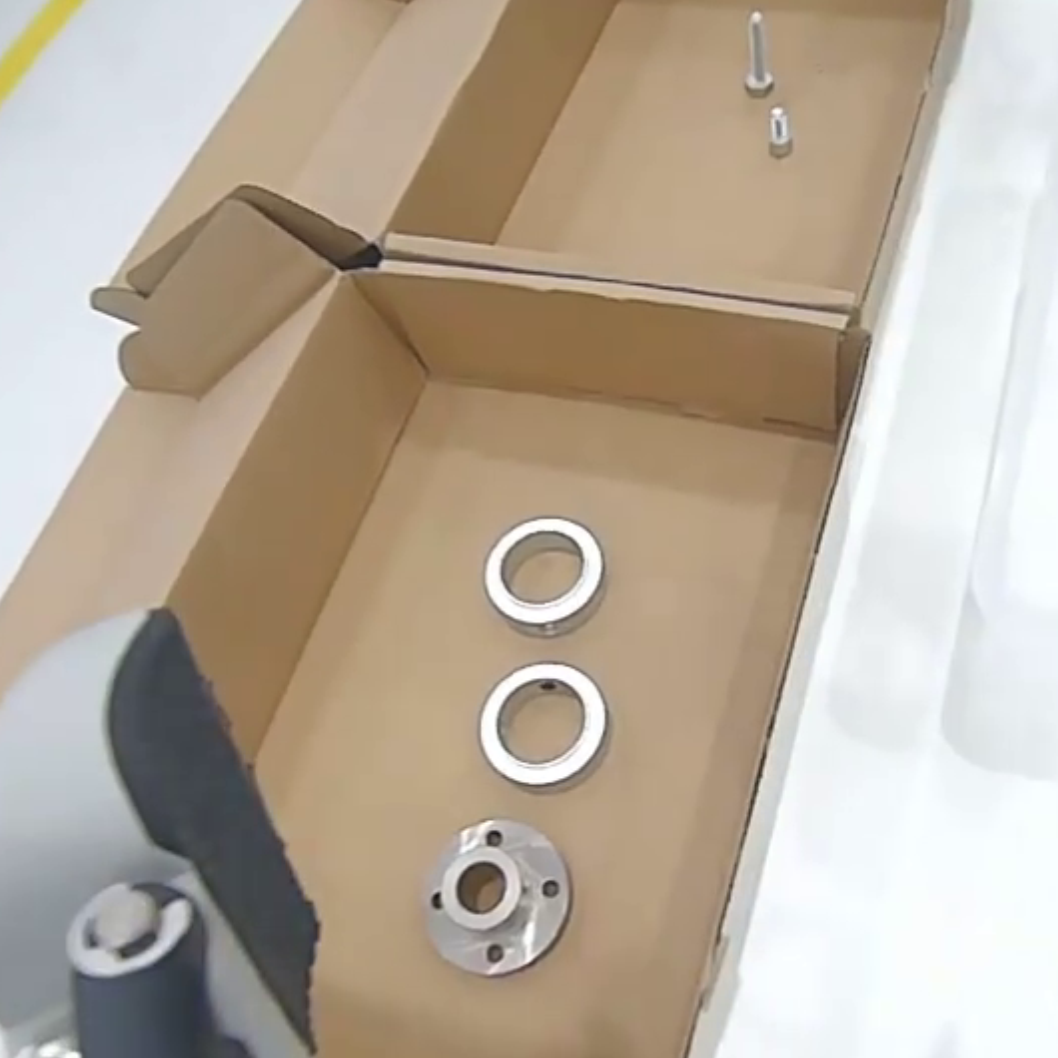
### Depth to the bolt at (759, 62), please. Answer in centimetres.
It's about 50cm away.

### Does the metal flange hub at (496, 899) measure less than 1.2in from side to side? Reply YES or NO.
NO

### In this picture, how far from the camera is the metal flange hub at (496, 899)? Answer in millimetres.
359mm from the camera.

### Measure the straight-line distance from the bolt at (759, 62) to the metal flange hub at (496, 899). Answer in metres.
Best guess: 0.45m.

